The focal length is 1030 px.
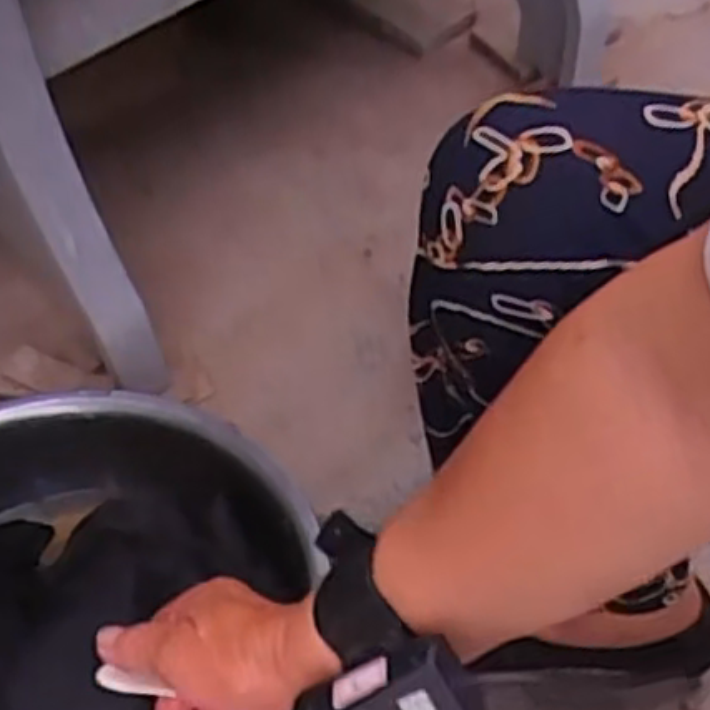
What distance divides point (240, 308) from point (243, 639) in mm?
490

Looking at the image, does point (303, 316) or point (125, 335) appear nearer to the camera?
point (125, 335)

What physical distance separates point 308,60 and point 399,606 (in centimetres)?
78.4

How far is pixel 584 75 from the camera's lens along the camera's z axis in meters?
1.00

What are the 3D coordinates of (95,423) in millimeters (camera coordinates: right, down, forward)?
(-183, 50, 751)

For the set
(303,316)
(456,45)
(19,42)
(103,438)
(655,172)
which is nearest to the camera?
(655,172)

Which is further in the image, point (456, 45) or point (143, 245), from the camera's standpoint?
point (456, 45)

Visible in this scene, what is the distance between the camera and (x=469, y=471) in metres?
0.36

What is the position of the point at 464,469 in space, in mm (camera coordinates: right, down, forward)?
(40, 42, 367)

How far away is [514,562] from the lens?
0.35 m

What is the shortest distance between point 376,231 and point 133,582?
42.6 centimetres

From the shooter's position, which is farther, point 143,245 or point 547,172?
point 143,245

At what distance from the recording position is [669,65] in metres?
1.08

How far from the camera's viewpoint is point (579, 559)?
1.126 feet

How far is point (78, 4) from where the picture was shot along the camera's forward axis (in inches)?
26.24

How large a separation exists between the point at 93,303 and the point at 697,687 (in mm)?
518

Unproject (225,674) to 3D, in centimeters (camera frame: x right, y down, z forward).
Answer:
(-5.3, 13.1, 42.0)

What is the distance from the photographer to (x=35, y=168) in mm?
696

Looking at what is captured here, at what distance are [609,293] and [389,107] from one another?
713 mm

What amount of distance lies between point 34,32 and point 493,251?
0.39m

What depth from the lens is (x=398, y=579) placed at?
1.250ft

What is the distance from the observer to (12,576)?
2.133 feet

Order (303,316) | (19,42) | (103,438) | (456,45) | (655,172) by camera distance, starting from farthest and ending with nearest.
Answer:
(456,45), (303,316), (103,438), (19,42), (655,172)
